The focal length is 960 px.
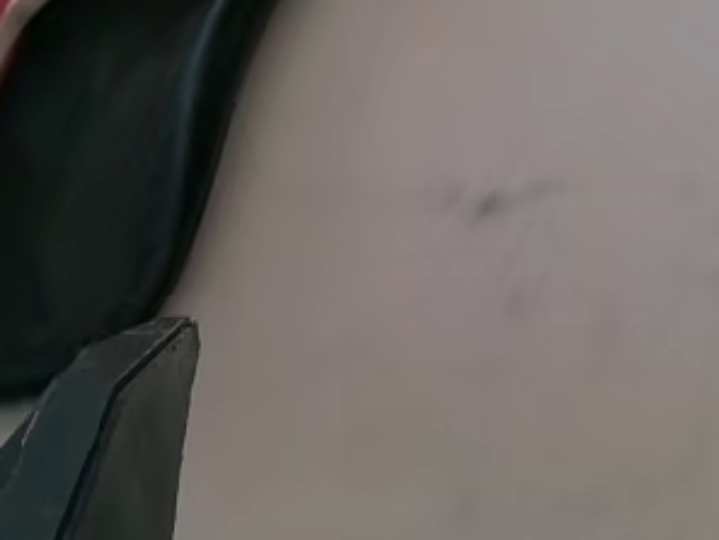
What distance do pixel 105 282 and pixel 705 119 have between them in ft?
0.415

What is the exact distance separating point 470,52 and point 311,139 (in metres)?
0.041

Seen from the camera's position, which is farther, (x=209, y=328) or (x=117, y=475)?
(x=209, y=328)

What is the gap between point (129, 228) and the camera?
0.193 meters

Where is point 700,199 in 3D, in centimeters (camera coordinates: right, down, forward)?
(6.8, -1.4, 18.8)

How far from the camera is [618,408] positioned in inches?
6.72

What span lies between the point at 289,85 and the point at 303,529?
0.327ft

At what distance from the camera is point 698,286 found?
179 mm

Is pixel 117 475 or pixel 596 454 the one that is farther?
pixel 596 454

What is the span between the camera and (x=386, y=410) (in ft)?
0.581

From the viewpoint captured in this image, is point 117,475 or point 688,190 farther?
point 688,190

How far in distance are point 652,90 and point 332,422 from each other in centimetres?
9.8

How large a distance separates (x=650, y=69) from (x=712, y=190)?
1.30 inches

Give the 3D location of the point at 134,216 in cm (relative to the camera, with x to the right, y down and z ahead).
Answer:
(-4.5, -1.1, 19.4)

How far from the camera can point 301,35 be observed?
0.732ft

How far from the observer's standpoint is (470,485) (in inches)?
6.62

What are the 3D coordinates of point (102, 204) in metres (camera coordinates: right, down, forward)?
(-0.052, -0.013, 0.197)

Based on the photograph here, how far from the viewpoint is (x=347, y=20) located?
0.223 metres

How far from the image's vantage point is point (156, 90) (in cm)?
20.7

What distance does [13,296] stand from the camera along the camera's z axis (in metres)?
0.191
